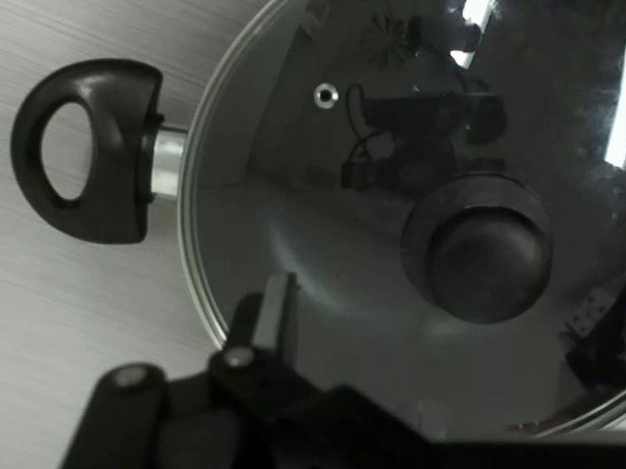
the depth at the pot handle at (111,85)?
A: 261 millimetres
B: 797 millimetres
C: 456 millimetres
D: 149 millimetres
Answer:
A
Depth estimate for the lid at (475,149), please.
A: 446 millimetres
B: 255 millimetres
Answer:
B
depth from camera for the dark round knob at (490,251)
A: 232 millimetres
B: 157 millimetres
Answer:
A
Looking at this picture, how long is the pot handle at (111,85)?
A: 47 millimetres
B: 82 millimetres
Answer:
B
